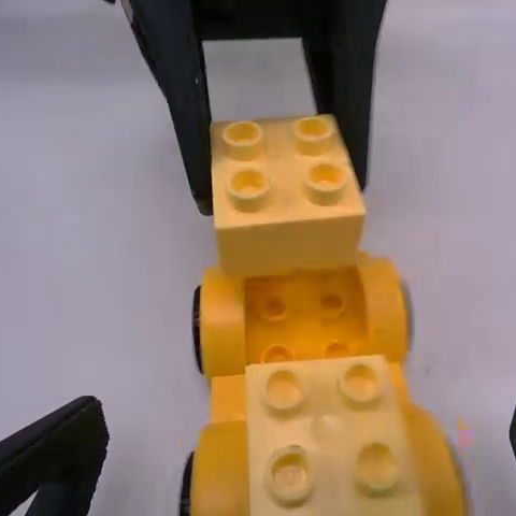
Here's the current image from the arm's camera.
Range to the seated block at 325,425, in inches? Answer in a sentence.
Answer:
It's roughly 3.4 inches from the lens.
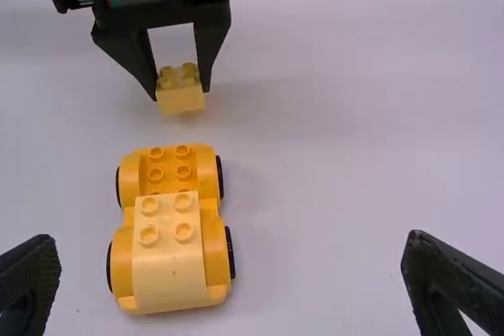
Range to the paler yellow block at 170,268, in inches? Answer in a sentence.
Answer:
It's roughly 6.3 inches from the lens.
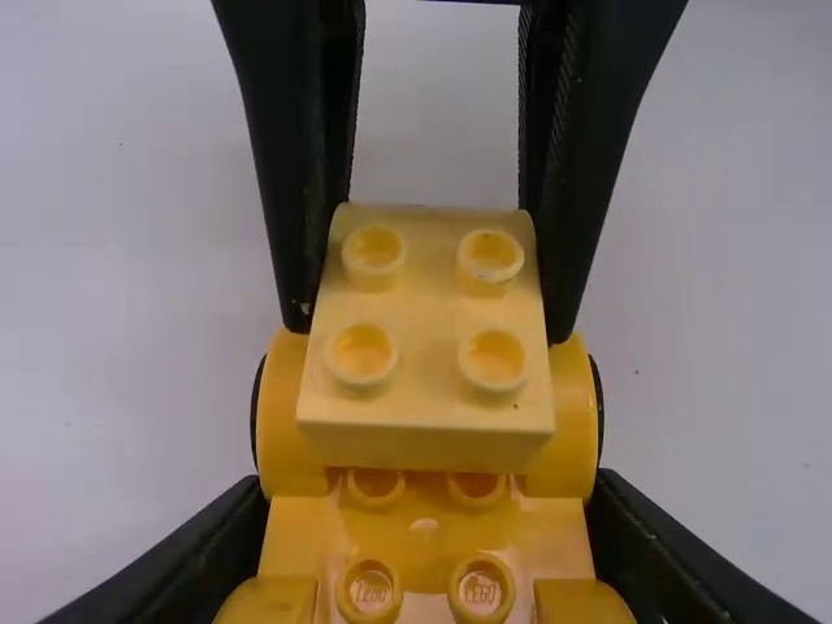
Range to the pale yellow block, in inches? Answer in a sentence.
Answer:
It's roughly 2.8 inches from the lens.
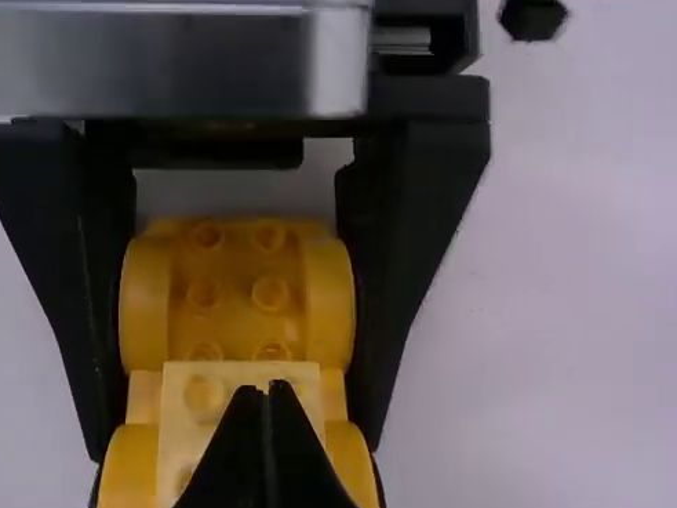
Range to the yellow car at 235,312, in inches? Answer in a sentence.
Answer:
It's roughly 4.9 inches from the lens.
